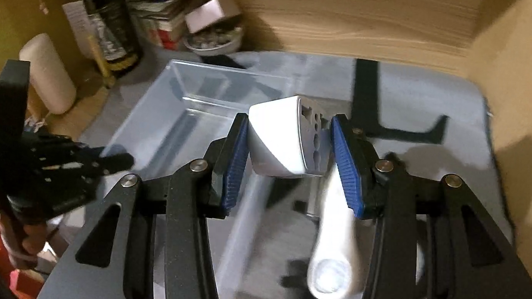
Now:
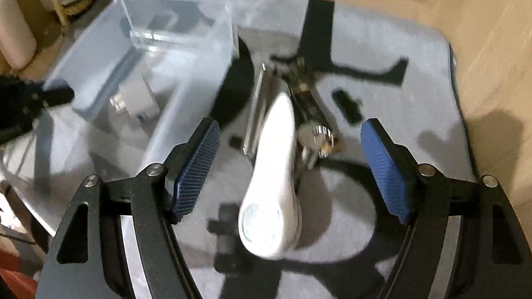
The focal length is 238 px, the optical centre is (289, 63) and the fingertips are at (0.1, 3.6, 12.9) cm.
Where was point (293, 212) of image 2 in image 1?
[356, 263]
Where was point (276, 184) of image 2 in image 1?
[341, 242]
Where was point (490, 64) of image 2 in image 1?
[521, 116]
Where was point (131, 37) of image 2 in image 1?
[185, 102]
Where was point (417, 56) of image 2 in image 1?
[456, 112]
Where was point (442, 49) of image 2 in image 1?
[477, 102]
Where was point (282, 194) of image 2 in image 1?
[346, 247]
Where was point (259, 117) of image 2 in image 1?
[321, 183]
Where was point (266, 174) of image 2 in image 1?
[332, 234]
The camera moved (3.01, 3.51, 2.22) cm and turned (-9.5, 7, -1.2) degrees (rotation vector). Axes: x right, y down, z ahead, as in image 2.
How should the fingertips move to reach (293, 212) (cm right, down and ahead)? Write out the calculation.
Same point in image 1: (356, 263)
Lens distortion: too large to triangulate
Depth ≈ 14.3 cm
Right of the camera ≈ 0.3 cm
Down from the camera ≈ 10.5 cm
Offset = (right, down, depth) − fingertips = (0.3, 10.5, 14.3) − (0.1, 3.6, 12.9) = (0.2, 6.9, 1.4) cm
Between the fingers? no
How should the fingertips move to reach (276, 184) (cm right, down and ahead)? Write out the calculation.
Same point in image 1: (341, 242)
Lens distortion: too large to triangulate
Depth ≈ 15.4 cm
Right of the camera ≈ -0.9 cm
Down from the camera ≈ 8.6 cm
Offset = (right, down, depth) − fingertips = (-0.9, 8.6, 15.4) − (0.1, 3.6, 12.9) = (-1.0, 5.0, 2.5) cm
Between the fingers? no
